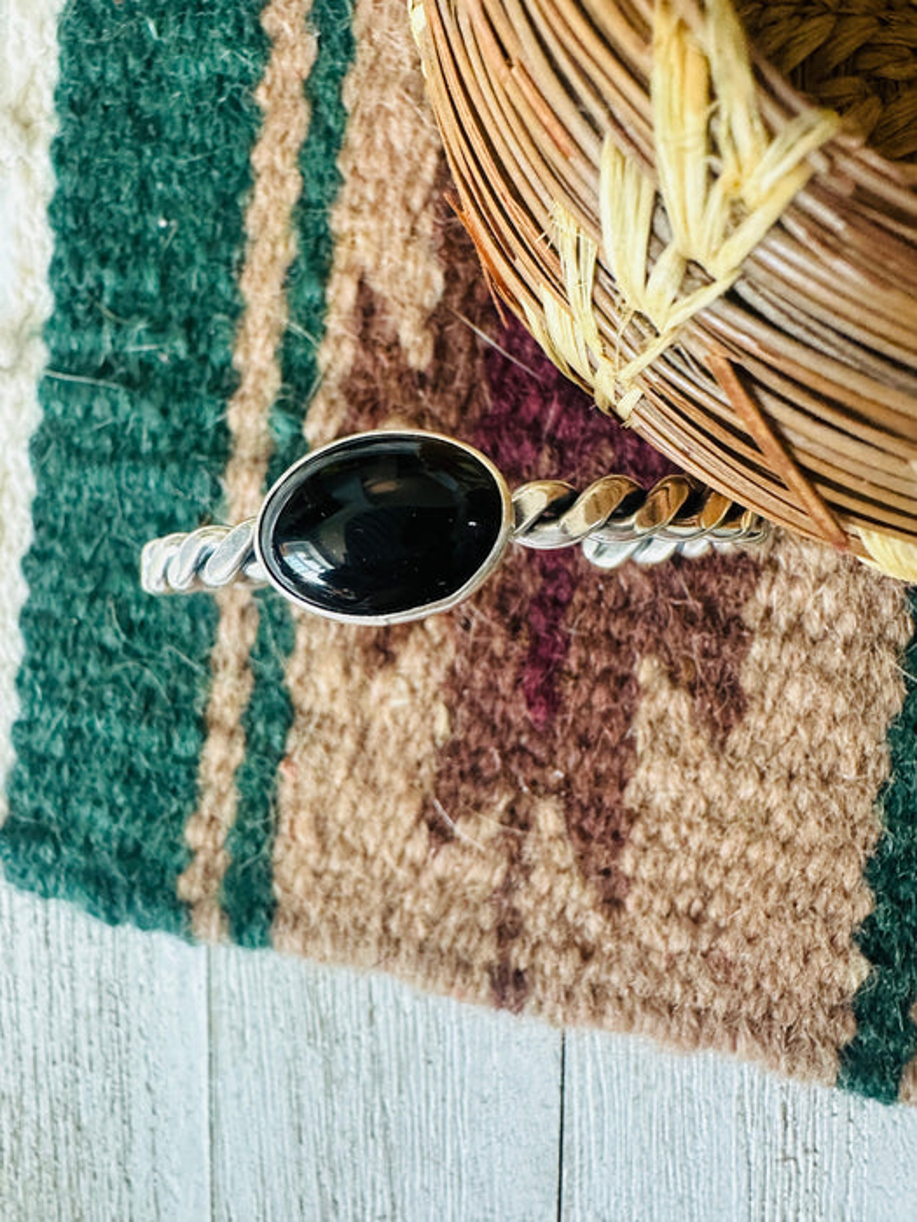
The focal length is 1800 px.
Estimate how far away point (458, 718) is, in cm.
21.7
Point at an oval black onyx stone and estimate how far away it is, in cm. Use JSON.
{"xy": [383, 526], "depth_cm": 17.3}
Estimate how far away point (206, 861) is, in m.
0.223
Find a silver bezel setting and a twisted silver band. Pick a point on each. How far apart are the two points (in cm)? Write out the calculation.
Silver bezel setting: at (399, 617), depth ≈ 17.5 cm
Twisted silver band: at (535, 522), depth ≈ 17.3 cm
Difference across the image ≈ 1.6 cm
Depth difference = 17.5 - 17.3 = 0.2 cm
Distance = √(difference across the image² + depth difference²) = √(1.6² + 0.2²) = 1.6 cm
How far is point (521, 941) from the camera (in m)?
0.217
